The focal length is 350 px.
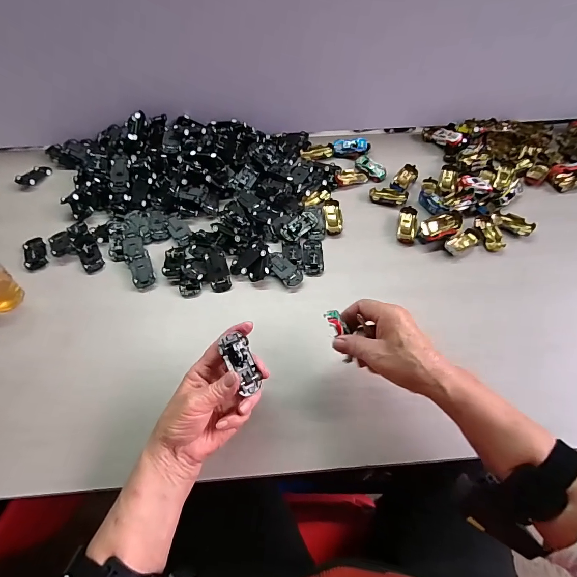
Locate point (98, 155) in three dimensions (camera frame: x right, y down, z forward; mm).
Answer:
(-332, -231, 602)

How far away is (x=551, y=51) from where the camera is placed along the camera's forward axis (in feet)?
3.057

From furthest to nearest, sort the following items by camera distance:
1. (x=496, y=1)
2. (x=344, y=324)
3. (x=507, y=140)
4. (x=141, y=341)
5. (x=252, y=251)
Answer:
1. (x=496, y=1)
2. (x=507, y=140)
3. (x=252, y=251)
4. (x=141, y=341)
5. (x=344, y=324)

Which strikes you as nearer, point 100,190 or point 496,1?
point 100,190

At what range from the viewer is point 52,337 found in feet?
1.576

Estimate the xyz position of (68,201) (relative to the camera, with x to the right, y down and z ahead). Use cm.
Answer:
(-35.6, -14.2, 56.0)

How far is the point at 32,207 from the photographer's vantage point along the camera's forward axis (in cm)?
59.2

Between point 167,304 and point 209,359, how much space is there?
16.4cm

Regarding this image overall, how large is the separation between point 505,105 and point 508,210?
2.295ft

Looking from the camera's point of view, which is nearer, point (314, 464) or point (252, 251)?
point (314, 464)

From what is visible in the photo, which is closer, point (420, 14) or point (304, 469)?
point (304, 469)

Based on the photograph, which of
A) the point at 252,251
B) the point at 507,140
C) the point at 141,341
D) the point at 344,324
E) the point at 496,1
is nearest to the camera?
the point at 344,324

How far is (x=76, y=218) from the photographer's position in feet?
1.847

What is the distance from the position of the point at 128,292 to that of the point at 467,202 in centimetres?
54.0

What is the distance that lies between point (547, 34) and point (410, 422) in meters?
1.125

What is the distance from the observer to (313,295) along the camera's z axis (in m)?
0.499

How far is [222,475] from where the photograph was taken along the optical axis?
396mm

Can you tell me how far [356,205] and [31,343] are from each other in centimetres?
53.2

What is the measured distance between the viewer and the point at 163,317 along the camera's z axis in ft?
1.588

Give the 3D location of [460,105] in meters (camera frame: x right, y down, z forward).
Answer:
(0.553, -0.591, 1.112)

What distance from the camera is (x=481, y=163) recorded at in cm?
60.9

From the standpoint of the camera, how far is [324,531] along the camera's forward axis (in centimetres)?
52.3

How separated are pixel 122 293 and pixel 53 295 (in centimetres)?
10.3
